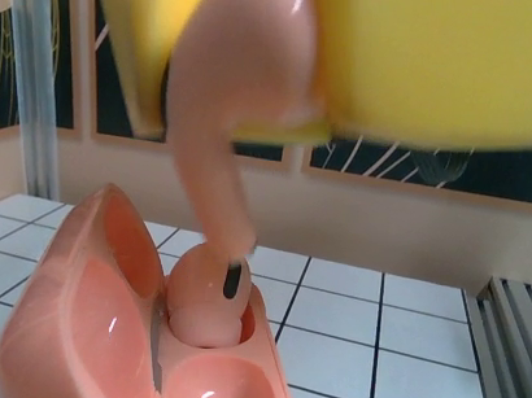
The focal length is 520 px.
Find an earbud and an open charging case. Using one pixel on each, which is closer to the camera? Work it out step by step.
Earbud: at (222, 109), depth ≈ 5.0 cm
Open charging case: at (177, 394), depth ≈ 7.5 cm
Depths: 5.0 < 7.5
Closer to the camera: earbud
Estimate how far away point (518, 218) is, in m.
0.67
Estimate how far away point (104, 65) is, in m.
0.79
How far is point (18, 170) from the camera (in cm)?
86.2
